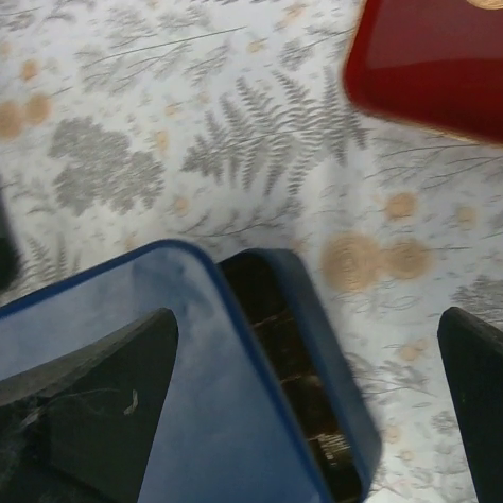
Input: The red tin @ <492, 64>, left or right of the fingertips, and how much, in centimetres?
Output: Right 12 cm.
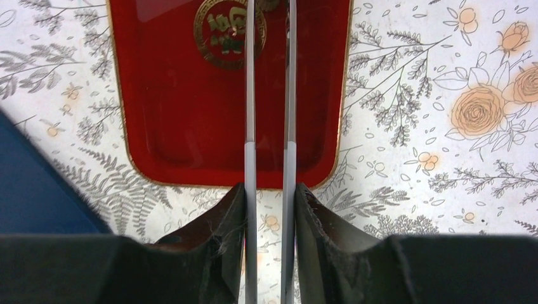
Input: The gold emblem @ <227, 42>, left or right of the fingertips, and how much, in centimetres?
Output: Left 3 cm.
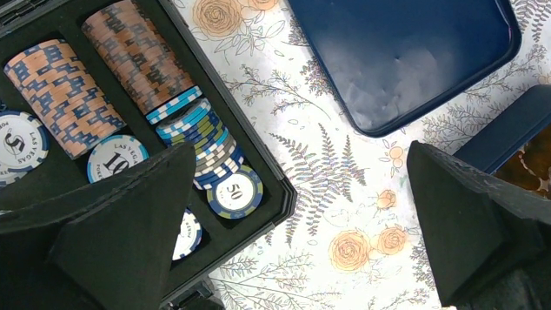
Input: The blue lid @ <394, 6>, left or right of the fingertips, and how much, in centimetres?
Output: Right 8 cm.
